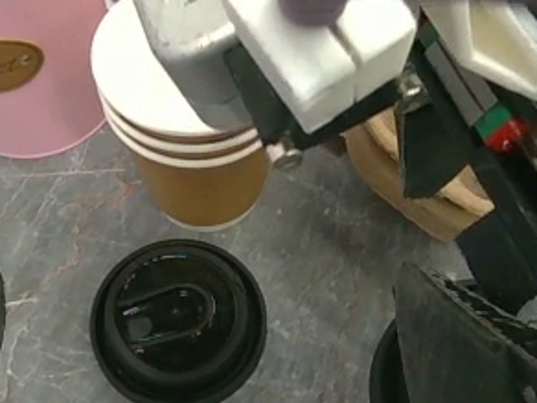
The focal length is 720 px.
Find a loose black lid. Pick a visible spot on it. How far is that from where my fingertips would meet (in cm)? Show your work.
Where the fingertips would meet: pixel (199, 276), depth ~ 14.9 cm
Loose black lid: pixel (181, 322), depth ~ 35.3 cm
Forward = object depth - fingertip depth = 35.3 - 14.9 = 20.4 cm
Right of the fingertips ~ -1.1 cm
Down from the fingertips ~ 4.9 cm
Distance = sqrt(forward**2 + right**2 + down**2) = sqrt(20.4**2 + (-1.1)**2 + 4.9**2) = 21.0 cm
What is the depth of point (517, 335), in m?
0.10
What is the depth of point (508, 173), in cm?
13.0
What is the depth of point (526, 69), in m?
0.12
